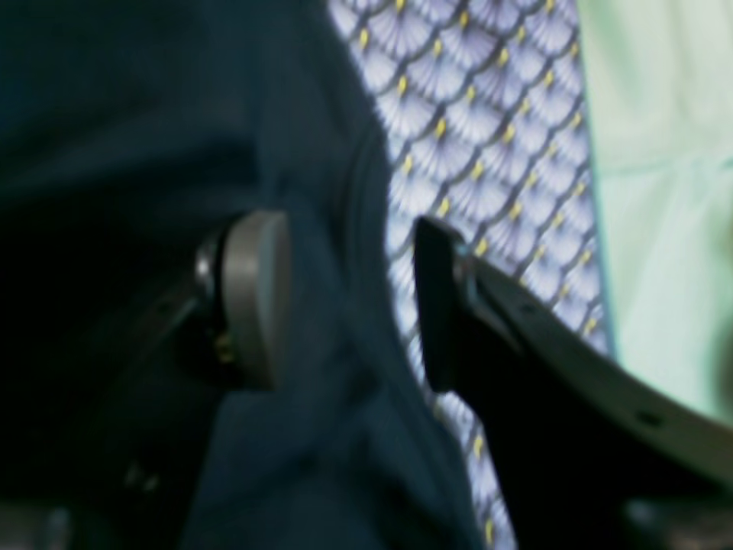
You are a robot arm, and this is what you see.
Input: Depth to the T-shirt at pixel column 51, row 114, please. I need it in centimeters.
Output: I'd say 13.9cm.
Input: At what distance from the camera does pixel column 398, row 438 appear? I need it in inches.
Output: About 7.3in.
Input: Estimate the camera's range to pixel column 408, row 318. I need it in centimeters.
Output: Roughly 20.3cm.
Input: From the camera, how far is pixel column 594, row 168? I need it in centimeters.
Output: 26.5cm.
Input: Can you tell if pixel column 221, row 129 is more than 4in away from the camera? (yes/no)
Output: Yes.
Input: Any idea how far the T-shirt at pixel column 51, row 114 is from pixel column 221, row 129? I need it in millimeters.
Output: About 57mm, straight-line.
